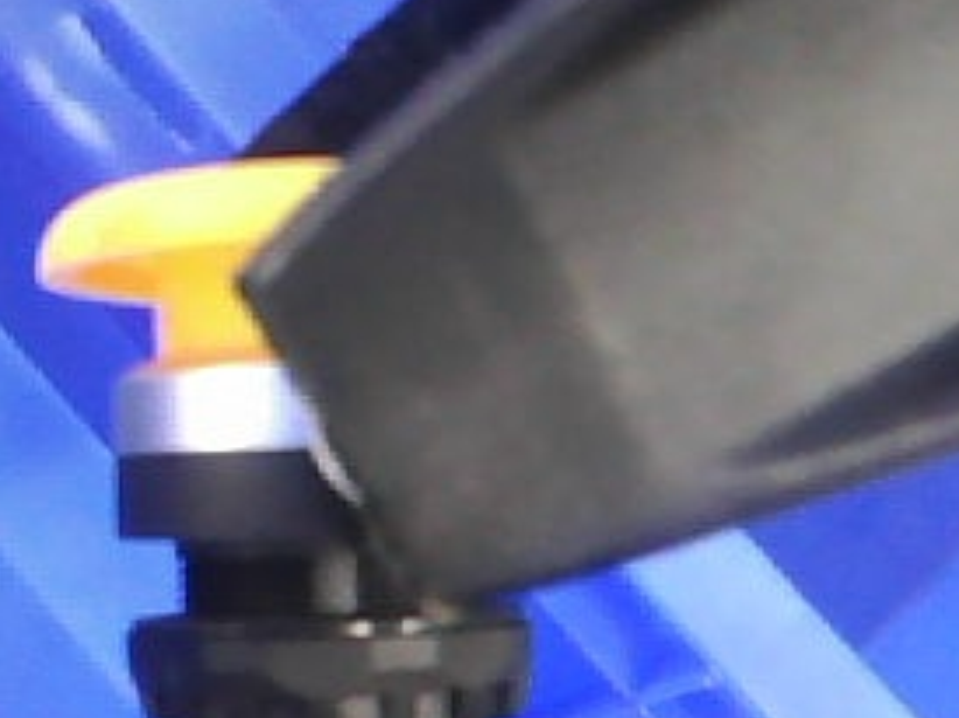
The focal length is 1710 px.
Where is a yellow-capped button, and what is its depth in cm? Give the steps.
Location: (162, 243)
Endpoints: (182, 169), (200, 361)
Size in pixels = sqrt((200 - 182)**2 + (361 - 169)**2) = 193 px
Real size ~ 1.2 cm
Distance from the camera = focal length * real size / size in pixels = 1710 * 1.2 / 193 = 10.6 cm
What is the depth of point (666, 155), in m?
0.082
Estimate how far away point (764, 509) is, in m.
0.087
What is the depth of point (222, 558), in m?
0.107
